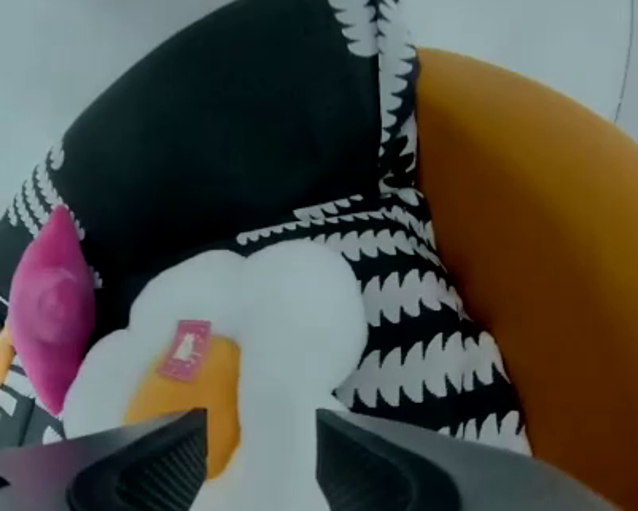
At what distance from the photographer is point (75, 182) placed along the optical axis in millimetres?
276

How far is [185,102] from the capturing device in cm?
25.4

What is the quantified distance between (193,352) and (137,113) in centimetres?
32.5

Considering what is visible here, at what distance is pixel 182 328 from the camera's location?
0.599 ft

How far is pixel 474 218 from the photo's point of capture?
7.84 inches

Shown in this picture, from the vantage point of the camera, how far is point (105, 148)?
0.26 meters

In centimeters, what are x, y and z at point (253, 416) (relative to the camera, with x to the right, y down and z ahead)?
(-3.9, 10.5, 13.1)

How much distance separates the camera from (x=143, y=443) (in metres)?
0.04

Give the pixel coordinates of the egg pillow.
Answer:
[269, 309]

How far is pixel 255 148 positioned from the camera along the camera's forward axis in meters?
0.29

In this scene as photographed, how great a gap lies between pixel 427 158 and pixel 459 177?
5.9 cm

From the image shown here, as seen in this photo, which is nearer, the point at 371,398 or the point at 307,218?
the point at 371,398

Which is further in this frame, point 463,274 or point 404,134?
point 404,134

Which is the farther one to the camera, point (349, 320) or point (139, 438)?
point (349, 320)

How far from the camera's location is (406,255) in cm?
24.3

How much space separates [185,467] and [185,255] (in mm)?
336

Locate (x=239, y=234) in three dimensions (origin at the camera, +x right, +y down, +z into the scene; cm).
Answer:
(-11.2, -3.2, 33.2)

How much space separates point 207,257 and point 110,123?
0.27 metres
